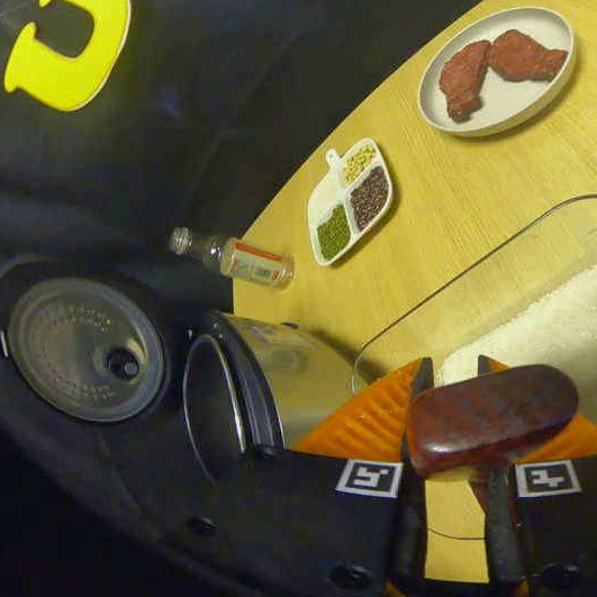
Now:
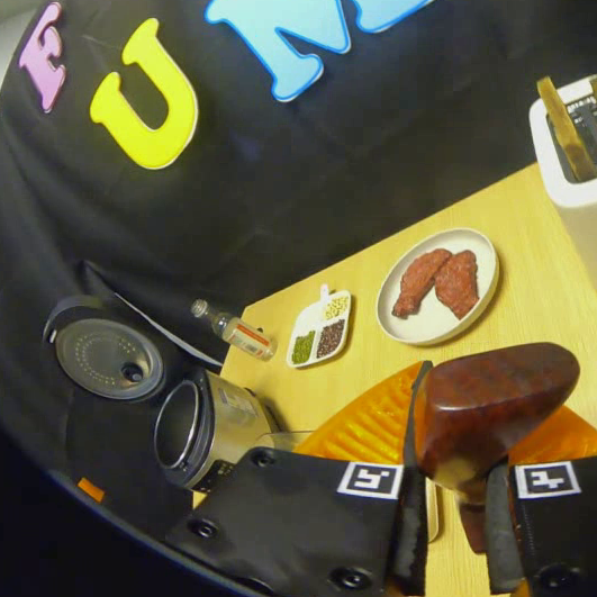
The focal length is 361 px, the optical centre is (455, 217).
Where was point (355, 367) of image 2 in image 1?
[423, 206]
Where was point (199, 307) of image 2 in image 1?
[179, 238]
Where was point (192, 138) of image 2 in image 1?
[125, 44]
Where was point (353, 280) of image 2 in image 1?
[368, 130]
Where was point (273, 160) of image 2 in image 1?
[232, 32]
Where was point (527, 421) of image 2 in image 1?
on the gripper
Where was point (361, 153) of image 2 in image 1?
out of view
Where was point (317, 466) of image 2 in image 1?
on the gripper
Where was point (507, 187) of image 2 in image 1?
out of view
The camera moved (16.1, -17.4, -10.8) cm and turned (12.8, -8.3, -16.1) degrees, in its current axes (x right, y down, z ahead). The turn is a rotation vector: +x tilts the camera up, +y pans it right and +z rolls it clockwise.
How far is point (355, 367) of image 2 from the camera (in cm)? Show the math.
Match in image 1: (423, 206)
Lens distortion: too large to triangulate
Depth by eye ≈ 48.5 cm
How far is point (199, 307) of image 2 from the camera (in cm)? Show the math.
Match in image 1: (179, 238)
Lens distortion: too large to triangulate
Depth by eye ≈ 54.1 cm
